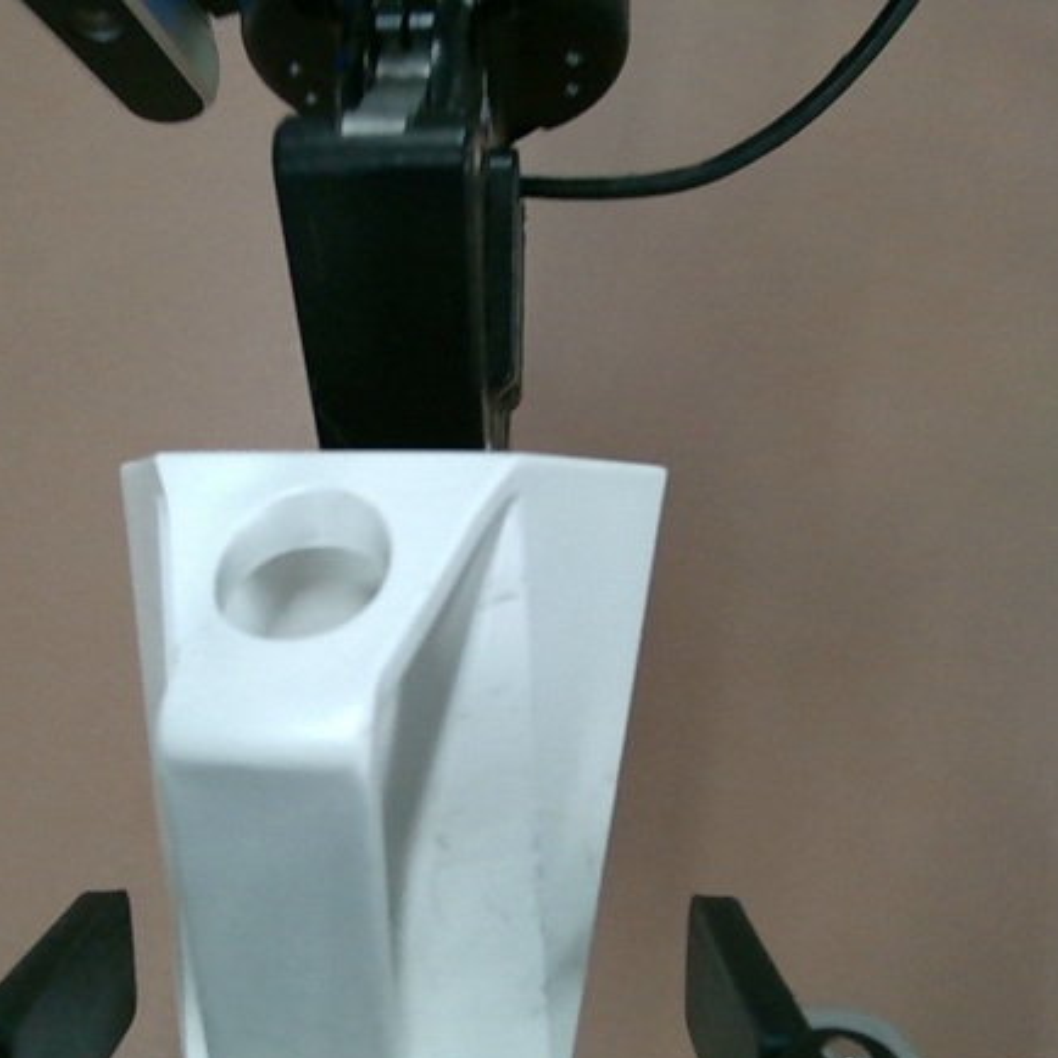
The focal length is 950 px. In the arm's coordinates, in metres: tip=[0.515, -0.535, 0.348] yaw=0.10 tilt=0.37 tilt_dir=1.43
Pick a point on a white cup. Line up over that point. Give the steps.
White cup: at (388, 808)
Spot straight below the gripper: (409, 952)
Gap right in the image ≈ -0.005 m
Gap up in the image ≈ 0.022 m
Image right, in the arm's axes = (cos(yaw), sin(yaw)) = (cos(0.10), sin(0.10)) = (0.995, 0.100)
Image up, in the arm's axes = (-sin(yaw), cos(yaw)) = (-0.100, 0.995)
Move = gap right × image right + gap up × image up = -0.005 × (0.995, 0.100) + 0.022 × (-0.100, 0.995) = (-0.007, 0.021) m
Goal = tip + move = (0.515, -0.535) + (-0.007, 0.021) = (0.508, -0.514) m
Length of the move = √((-0.007)² + 0.021²) = 0.022 m
Lined up to begin with (within 0.02 m)? 0.022 ≥ 0.02, so no
